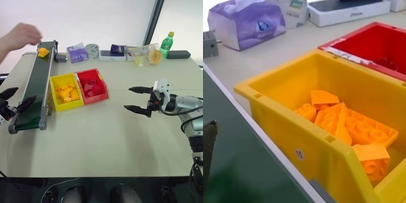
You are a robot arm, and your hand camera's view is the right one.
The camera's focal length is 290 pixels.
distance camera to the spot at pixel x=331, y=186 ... 23.7 cm.
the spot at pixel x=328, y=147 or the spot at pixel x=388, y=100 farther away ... The spot at pixel x=388, y=100.
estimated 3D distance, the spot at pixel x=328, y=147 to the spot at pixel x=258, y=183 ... 5.7 cm.
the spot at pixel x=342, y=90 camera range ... 34.2 cm.
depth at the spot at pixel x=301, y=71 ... 34.1 cm.
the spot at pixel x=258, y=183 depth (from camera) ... 18.6 cm.
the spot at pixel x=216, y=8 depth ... 54.4 cm.
